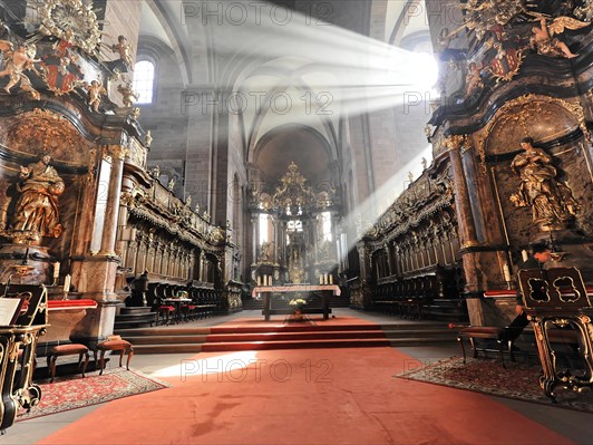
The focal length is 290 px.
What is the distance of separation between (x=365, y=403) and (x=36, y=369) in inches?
174

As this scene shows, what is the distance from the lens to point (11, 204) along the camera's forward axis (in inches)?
222

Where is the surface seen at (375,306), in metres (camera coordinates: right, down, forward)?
(3.48, 3.71, 13.06)

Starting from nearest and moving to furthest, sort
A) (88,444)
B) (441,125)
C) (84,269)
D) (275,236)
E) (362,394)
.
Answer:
1. (88,444)
2. (362,394)
3. (84,269)
4. (441,125)
5. (275,236)

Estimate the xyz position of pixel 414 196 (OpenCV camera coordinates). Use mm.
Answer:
(4055, -889, 10192)

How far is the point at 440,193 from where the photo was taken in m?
7.98

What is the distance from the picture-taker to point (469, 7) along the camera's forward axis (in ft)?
20.5

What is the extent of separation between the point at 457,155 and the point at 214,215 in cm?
1140

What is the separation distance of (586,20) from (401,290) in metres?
7.92

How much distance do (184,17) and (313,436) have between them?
63.5 feet

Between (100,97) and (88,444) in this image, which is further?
(100,97)

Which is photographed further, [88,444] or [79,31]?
[79,31]

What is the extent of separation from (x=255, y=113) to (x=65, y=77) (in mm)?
18610

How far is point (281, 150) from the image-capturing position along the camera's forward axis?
27081mm

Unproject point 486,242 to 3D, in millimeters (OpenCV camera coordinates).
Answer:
(3713, 391, 5804)

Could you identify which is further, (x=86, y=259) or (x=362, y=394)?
(x=86, y=259)

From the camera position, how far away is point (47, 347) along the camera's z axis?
4733mm

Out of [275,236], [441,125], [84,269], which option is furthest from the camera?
[275,236]

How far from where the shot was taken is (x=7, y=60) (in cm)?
537

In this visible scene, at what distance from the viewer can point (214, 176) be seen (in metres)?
15.3

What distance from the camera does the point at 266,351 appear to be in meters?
5.66

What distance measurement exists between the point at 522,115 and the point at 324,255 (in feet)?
53.1

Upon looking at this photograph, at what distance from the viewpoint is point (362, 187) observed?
16.0 metres
